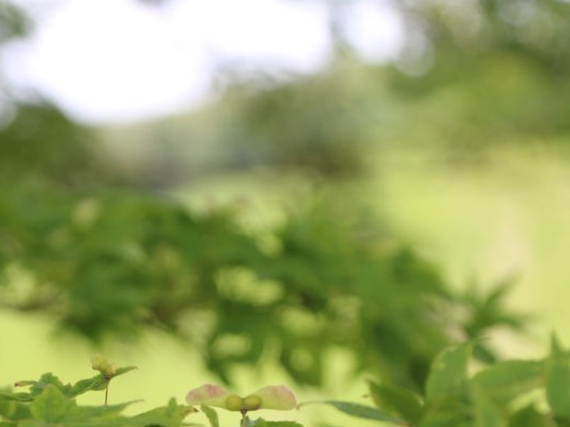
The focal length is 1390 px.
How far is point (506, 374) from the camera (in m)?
0.384
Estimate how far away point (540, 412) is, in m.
0.368
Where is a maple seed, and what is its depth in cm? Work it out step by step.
Location: (244, 402)
Opposite edges: (186, 397), (295, 399)
Span in the image = √((295 − 186)² + (399 − 397)²) = 109 px
Real span ≈ 3.3 cm
Distance = focal length × real span ÷ span in the image = 1390 × 3.3 ÷ 109 = 42.1 cm
